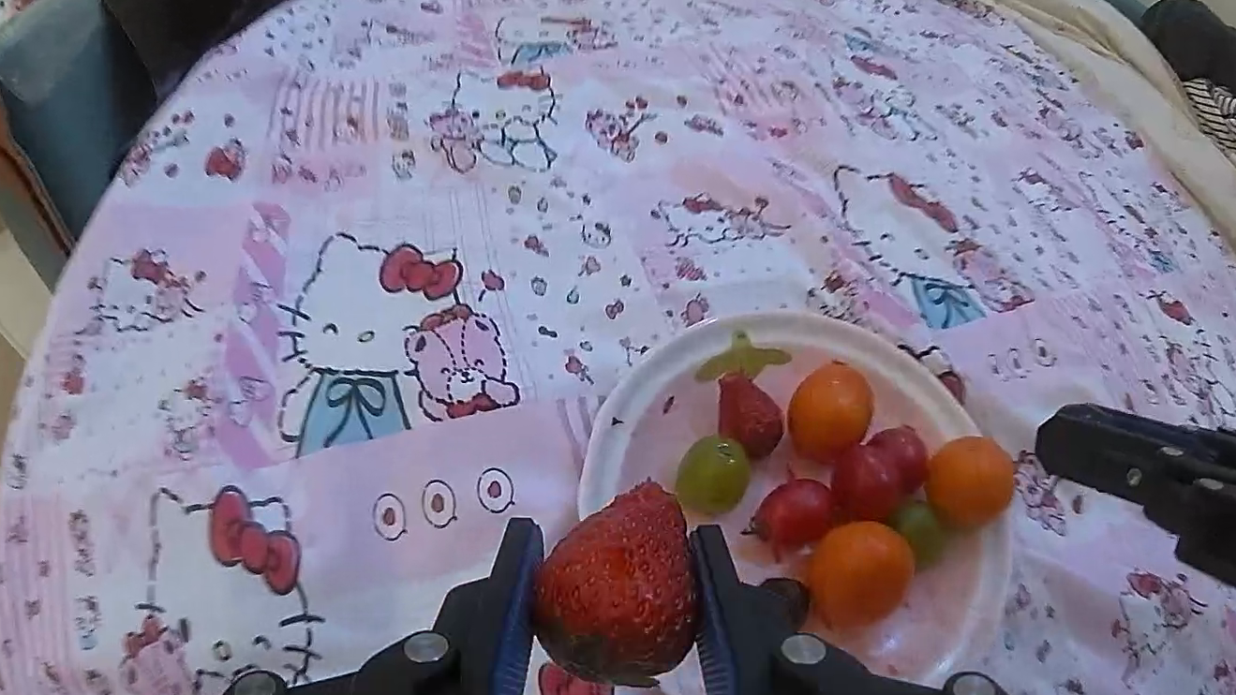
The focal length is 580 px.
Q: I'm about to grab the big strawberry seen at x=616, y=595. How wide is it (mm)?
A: Roughly 29 mm.
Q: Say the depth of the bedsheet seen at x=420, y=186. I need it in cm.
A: Roughly 31.3 cm.
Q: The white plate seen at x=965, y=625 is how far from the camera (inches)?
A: Roughly 7.9 in.
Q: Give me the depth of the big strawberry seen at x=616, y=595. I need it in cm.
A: Roughly 9.4 cm.
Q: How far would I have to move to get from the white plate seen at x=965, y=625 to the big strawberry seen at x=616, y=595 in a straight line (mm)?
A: Roughly 196 mm.
